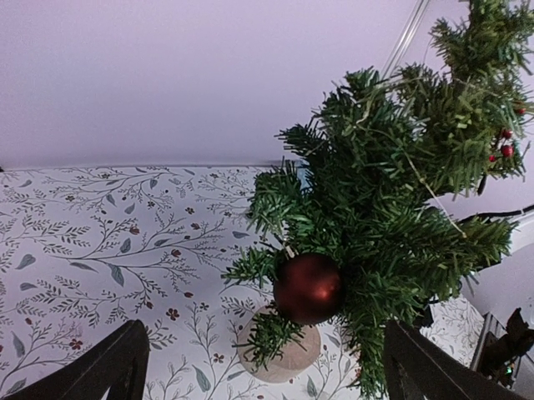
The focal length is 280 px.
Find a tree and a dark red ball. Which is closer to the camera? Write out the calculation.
Tree: pixel (401, 141), depth ≈ 13.9 cm
Dark red ball: pixel (309, 287), depth ≈ 16.0 cm
Compare the depths: 13.9 < 16.0
Closer to the camera: tree
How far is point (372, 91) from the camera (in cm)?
15.4
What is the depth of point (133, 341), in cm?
8.2
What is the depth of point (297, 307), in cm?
16.1
